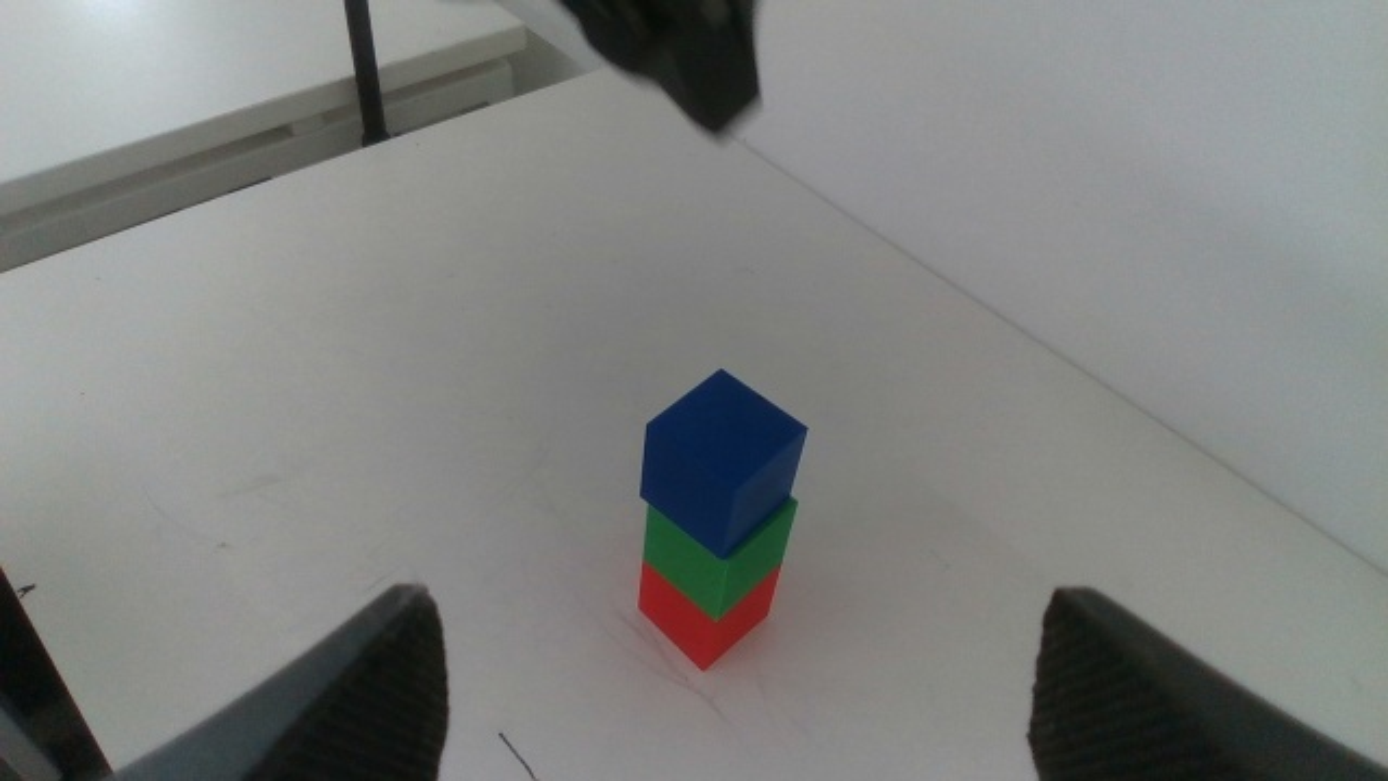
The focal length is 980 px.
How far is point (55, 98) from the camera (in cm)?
77.9
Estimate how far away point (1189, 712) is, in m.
0.09
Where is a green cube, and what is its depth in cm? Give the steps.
Pixel: (710, 578)
Endpoints: (652, 564), (781, 557)
Apparent size = √((781 − 652)² + (564 − 557)²) = 129 px
Real size ≈ 6.1 cm
Depth = focal length × real size ÷ apparent size = 980 × 6.1 ÷ 129 = 46.3 cm
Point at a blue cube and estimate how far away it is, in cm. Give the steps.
Pixel: (725, 443)
Endpoints: (672, 519), (765, 399)
Apparent size = √((765 − 672)² + (519 − 399)²) = 152 px
Real size ≈ 6.6 cm
Depth = focal length × real size ÷ apparent size = 980 × 6.6 ÷ 152 = 42.6 cm
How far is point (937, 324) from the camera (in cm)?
69.2
